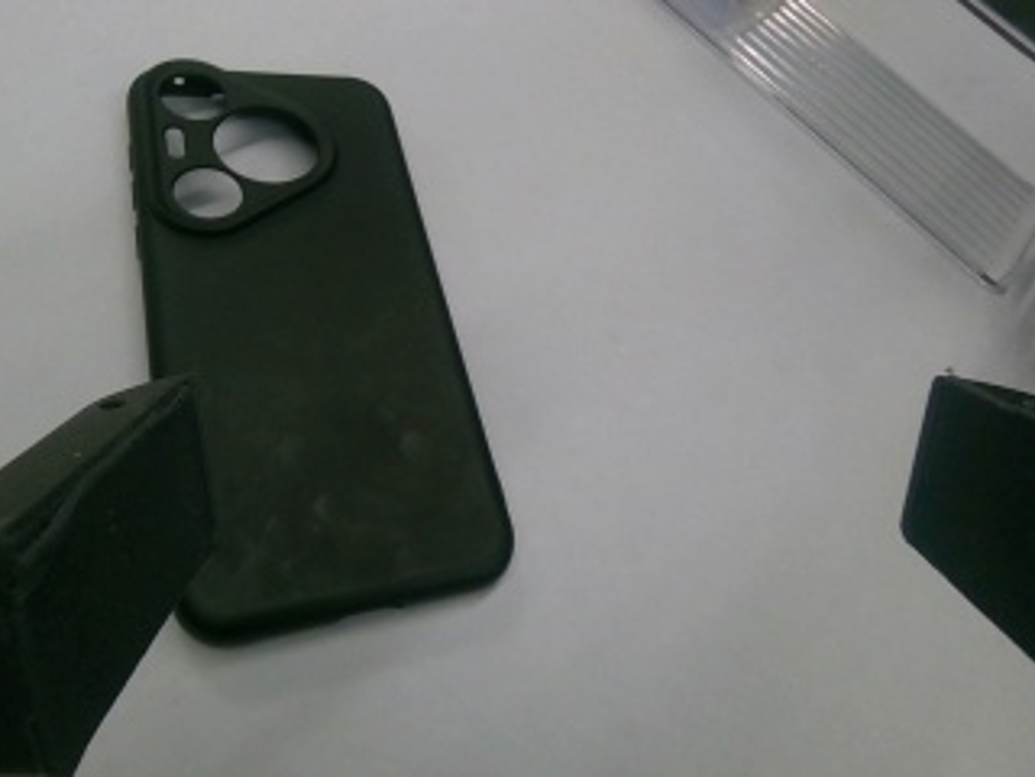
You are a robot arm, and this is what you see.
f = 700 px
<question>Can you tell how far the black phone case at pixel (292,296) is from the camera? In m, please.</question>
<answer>0.182 m.</answer>
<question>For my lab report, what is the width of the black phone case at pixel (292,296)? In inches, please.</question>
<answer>3.0 in.</answer>
